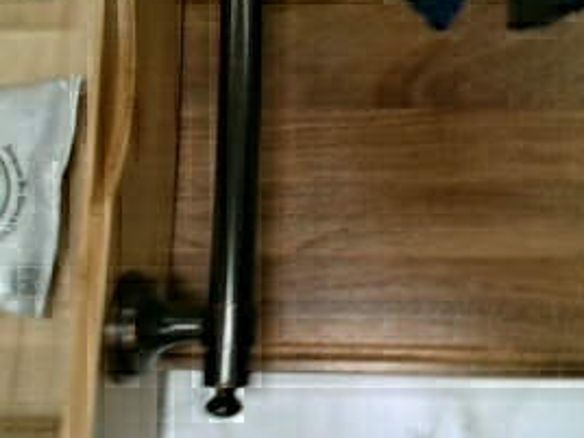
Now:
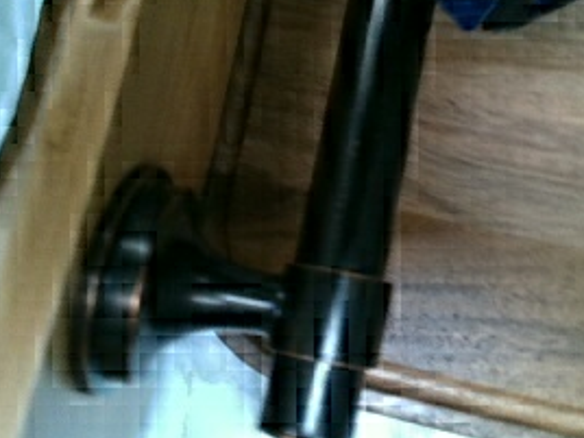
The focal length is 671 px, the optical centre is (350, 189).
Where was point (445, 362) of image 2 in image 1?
hidden
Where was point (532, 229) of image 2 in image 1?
hidden
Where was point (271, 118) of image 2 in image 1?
hidden
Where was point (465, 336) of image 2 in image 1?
hidden
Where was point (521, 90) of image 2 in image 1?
hidden
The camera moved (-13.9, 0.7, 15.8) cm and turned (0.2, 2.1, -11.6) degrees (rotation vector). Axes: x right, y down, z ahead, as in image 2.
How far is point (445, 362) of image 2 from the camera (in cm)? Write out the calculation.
Same point in image 1: hidden, so can't triangulate
Estimated depth ~ 21.4 cm
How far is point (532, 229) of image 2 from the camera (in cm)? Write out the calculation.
Same point in image 1: hidden, so can't triangulate
Estimated depth ~ 22.2 cm
